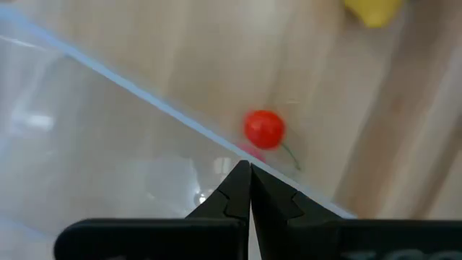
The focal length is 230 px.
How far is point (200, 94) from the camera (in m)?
0.14
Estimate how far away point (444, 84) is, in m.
0.16
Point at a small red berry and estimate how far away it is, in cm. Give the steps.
Pixel: (265, 128)
Edge pixels: (243, 130), (284, 130)
Apparent size = 284 − 243 = 41 px
Physical size ≈ 2.6 cm
Depth = focal length × physical size / apparent size = 230 × 2.6 / 41 = 14.6 cm
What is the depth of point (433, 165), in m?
0.17
